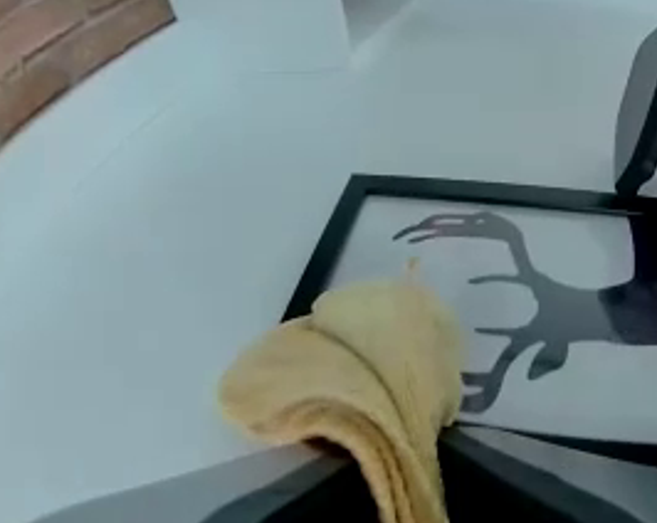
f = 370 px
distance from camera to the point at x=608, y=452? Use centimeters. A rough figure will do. Approx. 10 cm
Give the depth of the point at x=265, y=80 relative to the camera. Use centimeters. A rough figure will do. Approx. 41 cm
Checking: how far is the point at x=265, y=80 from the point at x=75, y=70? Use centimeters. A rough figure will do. Approx. 25 cm
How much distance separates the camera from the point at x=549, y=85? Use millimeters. Approx. 275 mm
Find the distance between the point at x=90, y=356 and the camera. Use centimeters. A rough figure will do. Approx. 22 cm
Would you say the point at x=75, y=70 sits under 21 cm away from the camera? No
